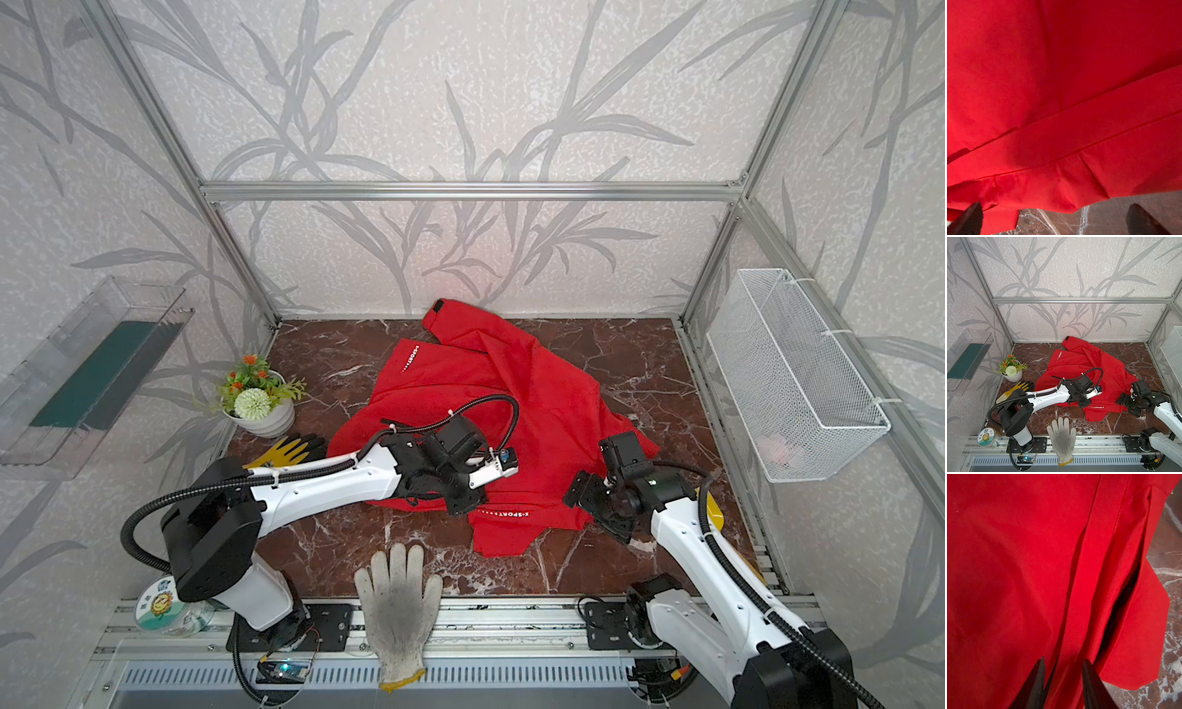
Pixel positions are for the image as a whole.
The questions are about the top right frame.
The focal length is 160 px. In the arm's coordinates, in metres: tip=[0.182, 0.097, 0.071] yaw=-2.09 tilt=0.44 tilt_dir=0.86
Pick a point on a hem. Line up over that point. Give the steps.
Hem: pixel (1052, 192)
Going straight down, the gripper lands at: (1057, 197)
Gap right in the picture ≈ -0.003 m
Gap up in the picture ≈ 0.003 m
Picture right, in the arm's axes = (cos(yaw), sin(yaw)) = (cos(-2.09), sin(-2.09)) = (-0.496, -0.868)
Picture up, in the arm's axes = (-sin(yaw), cos(yaw)) = (0.868, -0.496)
Move = gap right × picture right + gap up × picture up = -0.003 × (-0.496, -0.868) + 0.003 × (0.868, -0.496) = (0.004, 0.001) m
Goal = tip + move = (0.182, 0.097) + (0.004, 0.001) = (0.186, 0.098) m
Distance to move = √(0.004² + 0.001²) = 0.004 m
Lined up before moving (within 0.02 m)? 0.004 < 0.02, so yes
